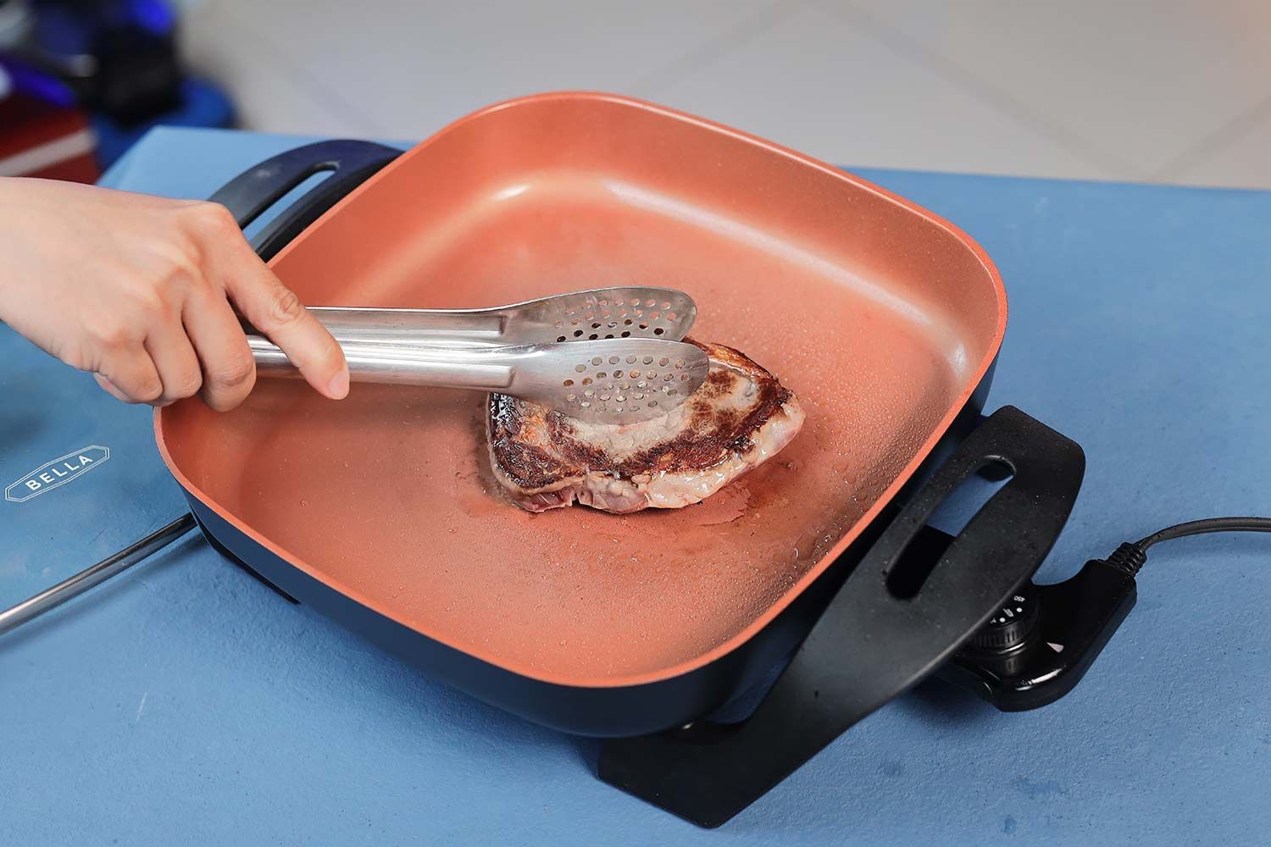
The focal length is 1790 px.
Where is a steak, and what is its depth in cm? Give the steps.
Location: (645, 445)
Edges: (495, 471), (802, 413)
Span in the image = sqrt((802 - 495)^2 + (471 - 413)^2) = 312 px
True span: about 11.8 cm
Distance = focal length * true span / span in the image = 1790 * 11.8 / 312 = 67.7 cm
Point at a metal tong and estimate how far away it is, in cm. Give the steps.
Location: (530, 352)
Edges: (248, 340), (706, 356)
Span in the image = sqrt((706 - 248)^2 + (356 - 340)^2) = 458 px
True span: about 17.0 cm
Distance = focal length * true span / span in the image = 1790 * 17.0 / 458 = 66.4 cm
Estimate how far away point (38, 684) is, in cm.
65.5
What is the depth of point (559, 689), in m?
0.561
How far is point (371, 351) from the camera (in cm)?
65.0
